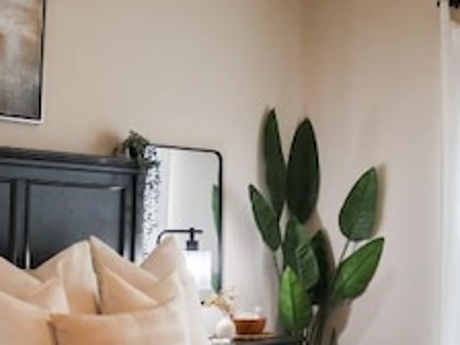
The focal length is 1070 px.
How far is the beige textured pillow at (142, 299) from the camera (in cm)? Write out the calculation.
Opposite edges: (98, 293), (181, 290)
Real span ~ 31.1 cm
Apparent span = sqrt((181 - 98)**2 + (293 - 290)**2) = 83 px
Depth = focal length * real span / apparent span = 1070 * 31.1 / 83 = 400.9 cm
